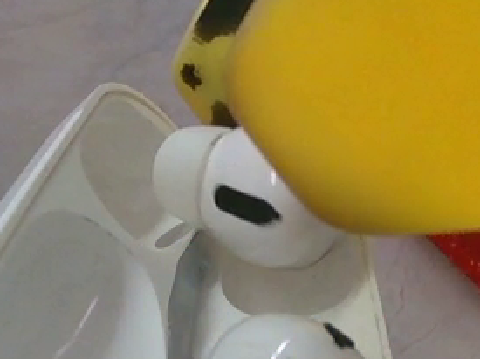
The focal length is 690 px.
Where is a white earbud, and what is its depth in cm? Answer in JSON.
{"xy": [217, 183], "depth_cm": 7.4}
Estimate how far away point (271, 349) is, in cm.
6.4
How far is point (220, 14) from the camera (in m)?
0.078
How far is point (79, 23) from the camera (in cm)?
57.3
